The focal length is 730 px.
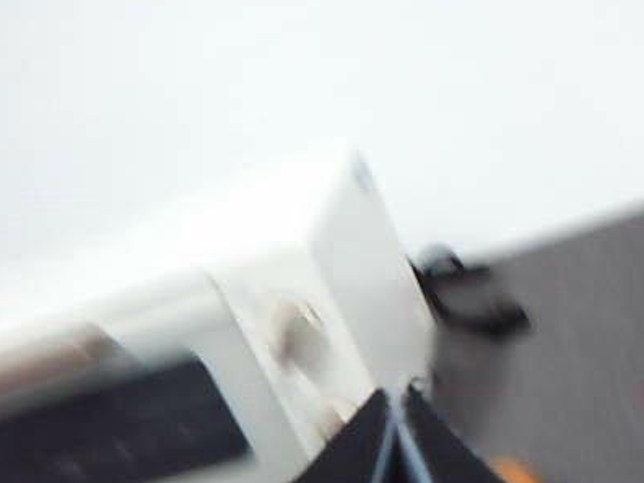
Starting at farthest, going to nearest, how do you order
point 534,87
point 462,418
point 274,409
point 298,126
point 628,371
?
point 298,126, point 534,87, point 462,418, point 628,371, point 274,409

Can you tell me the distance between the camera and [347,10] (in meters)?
0.727

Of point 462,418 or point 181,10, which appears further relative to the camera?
point 181,10

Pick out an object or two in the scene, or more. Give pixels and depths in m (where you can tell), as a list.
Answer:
- oven (160,397): 0.491 m
- black cable plug (465,291)

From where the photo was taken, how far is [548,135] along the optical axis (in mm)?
746

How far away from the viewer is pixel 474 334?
0.672m

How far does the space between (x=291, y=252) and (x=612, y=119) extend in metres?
0.455

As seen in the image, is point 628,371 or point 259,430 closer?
point 259,430

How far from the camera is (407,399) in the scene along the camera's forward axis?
0.128 meters

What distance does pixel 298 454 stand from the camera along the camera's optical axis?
1.591ft

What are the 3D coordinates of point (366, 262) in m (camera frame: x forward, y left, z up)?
(0.513, -0.031, -0.015)

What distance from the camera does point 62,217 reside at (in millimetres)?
865

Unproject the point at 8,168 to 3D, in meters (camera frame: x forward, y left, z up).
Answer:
(0.850, 0.340, 0.079)

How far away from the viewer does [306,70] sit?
2.483ft

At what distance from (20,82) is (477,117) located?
47.6 centimetres

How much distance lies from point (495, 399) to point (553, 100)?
332 millimetres

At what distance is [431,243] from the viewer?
817 millimetres

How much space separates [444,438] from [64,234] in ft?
2.713
